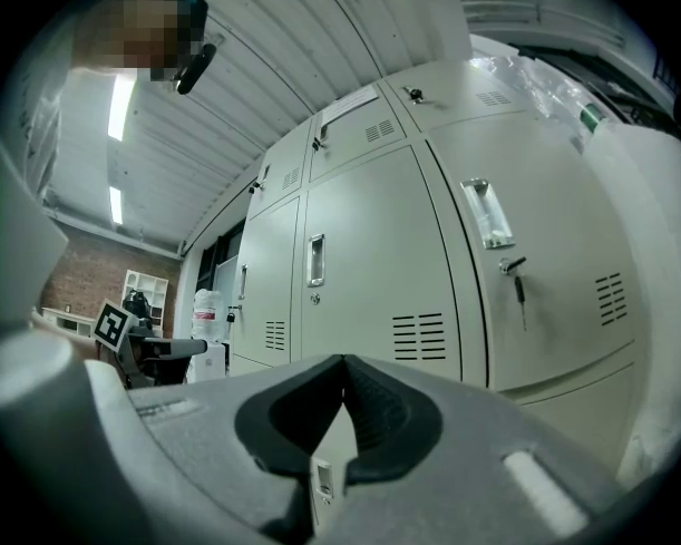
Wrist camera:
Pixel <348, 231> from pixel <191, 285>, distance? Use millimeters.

4206 millimeters

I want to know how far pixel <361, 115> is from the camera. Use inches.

15.3 inches

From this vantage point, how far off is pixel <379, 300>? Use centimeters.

24.8 centimeters

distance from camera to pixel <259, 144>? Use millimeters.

1556 millimeters

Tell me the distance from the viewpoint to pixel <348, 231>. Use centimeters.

30.9 centimeters

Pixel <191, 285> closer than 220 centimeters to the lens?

no

